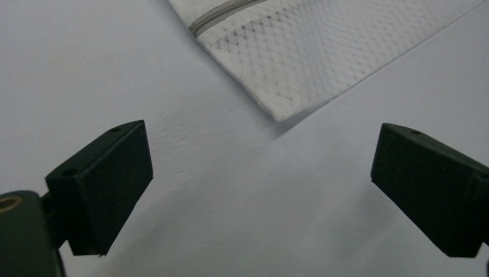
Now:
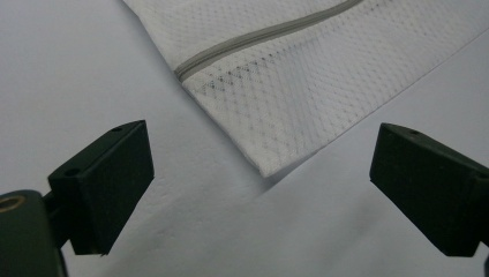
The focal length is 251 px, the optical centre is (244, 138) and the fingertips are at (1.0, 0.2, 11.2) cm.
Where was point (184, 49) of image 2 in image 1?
[198, 5]
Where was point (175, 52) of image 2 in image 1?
[190, 8]
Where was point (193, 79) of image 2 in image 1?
[207, 33]
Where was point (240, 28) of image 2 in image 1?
out of view
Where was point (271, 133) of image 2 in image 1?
[284, 82]
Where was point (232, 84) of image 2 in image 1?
[246, 38]
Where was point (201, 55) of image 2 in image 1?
[215, 11]
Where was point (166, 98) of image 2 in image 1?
[182, 53]
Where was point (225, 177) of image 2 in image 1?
[240, 123]
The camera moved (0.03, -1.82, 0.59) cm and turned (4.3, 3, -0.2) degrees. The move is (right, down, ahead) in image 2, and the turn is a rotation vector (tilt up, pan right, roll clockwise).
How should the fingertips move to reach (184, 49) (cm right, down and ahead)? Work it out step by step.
Match in image 1: (198, 5)
Lens distortion: small
Without the rotation = (198, 5) rotated by (-4.3, -3, 0.2) degrees = (187, 27)
Disparity in y = 27 - 49 = -22 px
Pixels from centre = 27 - 138 = -111 px
Depth = (focal length * move down - pixels from centre * move ahead) / disparity = (251 * (-1.82) - (-111) * 0.59) / (-22) = (-456.82 - (-65.49)) / (-22) = -391.33 / (-22) = 17.8 cm
Right of the camera = (x - centre x) * depth / focal length = (184 - 244) * 17.8 / 251 = -4.3 cm
Down from the camera = (y - centre y) * depth / focal length = (49 - 138) * 17.8 / 251 = -6.3 cm
From the fingertips = (right, down, depth) - fingertips = (-4.3, -6.3, 17.8) - (1.0, 0.2, 11.2) = (-5.3, -6.5, 6.6) cm
Between the fingers? no
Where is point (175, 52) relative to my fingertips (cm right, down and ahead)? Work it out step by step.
Match in image 1: (190, 8)
Lens distortion: small
Without the rotation = (190, 8) rotated by (-4.3, -3, 0.2) degrees = (179, 29)
Disparity in y = 29 - 52 = -23 px
Pixels from centre = 29 - 138 = -109 px
Depth = (focal length * move down - pixels from centre * move ahead) / disparity = (251 * (-1.82) - (-109) * 0.59) / (-23) = (-456.82 - (-64.31)) / (-23) = -392.51 / (-23) = 17.1 cm
Right of the camera = (x - centre x) * depth / focal length = (175 - 244) * 17.1 / 251 = -4.7 cm
Down from the camera = (y - centre y) * depth / focal length = (52 - 138) * 17.1 / 251 = -5.9 cm
From the fingertips = (right, down, depth) - fingertips = (-4.7, -5.9, 17.1) - (1.0, 0.2, 11.2) = (-5.7, -6.1, 5.9) cm
Between the fingers? no
